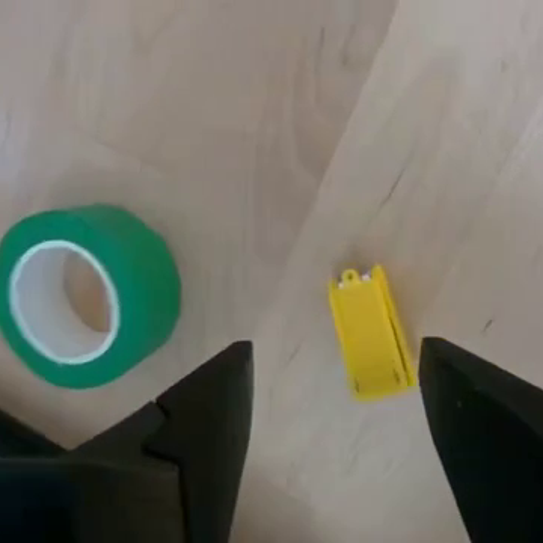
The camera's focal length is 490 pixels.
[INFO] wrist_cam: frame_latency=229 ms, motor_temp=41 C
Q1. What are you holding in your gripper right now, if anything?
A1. Nothing, the gripper is open.

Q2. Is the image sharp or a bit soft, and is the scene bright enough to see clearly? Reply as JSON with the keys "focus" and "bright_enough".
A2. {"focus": "a bit soft", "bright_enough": true}

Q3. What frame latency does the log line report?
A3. 229 ms

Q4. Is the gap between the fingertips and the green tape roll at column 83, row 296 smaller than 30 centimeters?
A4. yes

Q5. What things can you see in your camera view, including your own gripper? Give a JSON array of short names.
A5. ["green tape roll", "small yellow plastic object", "black gripper fingers", "light wooden surface"]

